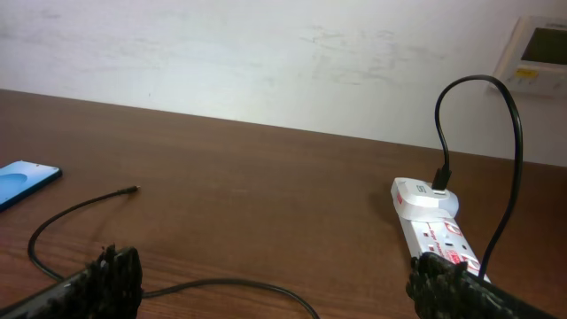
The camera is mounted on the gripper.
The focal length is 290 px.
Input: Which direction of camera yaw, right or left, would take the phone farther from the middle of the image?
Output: right
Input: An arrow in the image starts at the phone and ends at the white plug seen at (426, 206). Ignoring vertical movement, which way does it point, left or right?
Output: right
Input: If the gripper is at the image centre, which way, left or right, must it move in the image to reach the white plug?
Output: right
